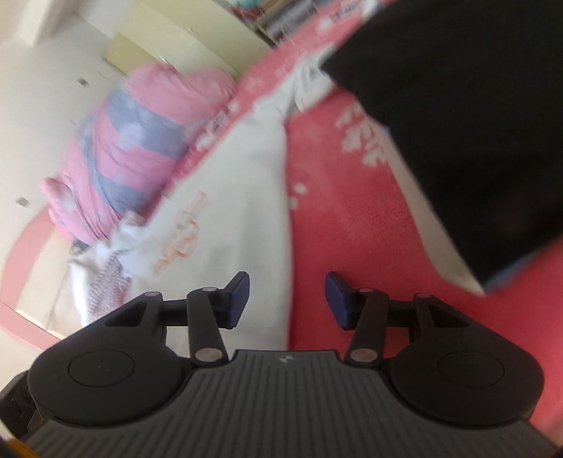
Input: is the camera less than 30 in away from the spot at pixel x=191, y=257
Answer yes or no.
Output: Yes.
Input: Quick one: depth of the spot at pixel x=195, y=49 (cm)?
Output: 178.4
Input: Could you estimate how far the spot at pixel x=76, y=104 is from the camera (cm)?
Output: 141.0
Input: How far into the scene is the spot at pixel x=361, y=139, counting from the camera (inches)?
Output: 7.9
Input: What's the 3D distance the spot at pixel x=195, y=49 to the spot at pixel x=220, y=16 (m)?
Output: 0.358
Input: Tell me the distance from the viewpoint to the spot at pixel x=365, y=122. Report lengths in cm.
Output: 20.8
